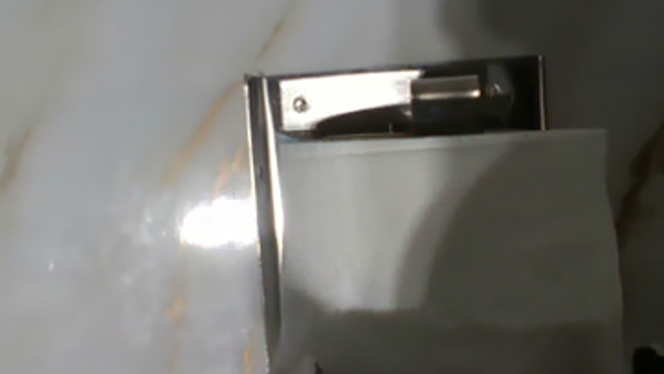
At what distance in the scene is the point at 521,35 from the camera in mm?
289

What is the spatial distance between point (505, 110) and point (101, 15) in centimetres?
14.3

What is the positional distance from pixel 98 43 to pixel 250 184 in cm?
7.2

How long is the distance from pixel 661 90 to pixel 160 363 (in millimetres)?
200

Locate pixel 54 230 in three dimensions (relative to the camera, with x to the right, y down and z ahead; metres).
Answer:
(-0.098, 0.015, 0.293)

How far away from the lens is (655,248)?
29.3cm

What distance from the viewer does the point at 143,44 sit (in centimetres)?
28.9

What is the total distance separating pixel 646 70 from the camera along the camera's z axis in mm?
289

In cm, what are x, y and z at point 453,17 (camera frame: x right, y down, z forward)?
(4.2, -5.9, 28.9)

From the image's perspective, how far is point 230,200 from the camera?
292 mm

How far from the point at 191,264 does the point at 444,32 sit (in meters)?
0.121

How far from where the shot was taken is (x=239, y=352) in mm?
295

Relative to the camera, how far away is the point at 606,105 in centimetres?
29.0

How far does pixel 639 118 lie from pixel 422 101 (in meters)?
0.076

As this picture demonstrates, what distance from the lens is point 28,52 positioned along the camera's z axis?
0.951 ft

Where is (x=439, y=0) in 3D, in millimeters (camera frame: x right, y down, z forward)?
(37, -65, 289)

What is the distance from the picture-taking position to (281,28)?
0.289 meters

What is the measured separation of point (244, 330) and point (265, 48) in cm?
10.0
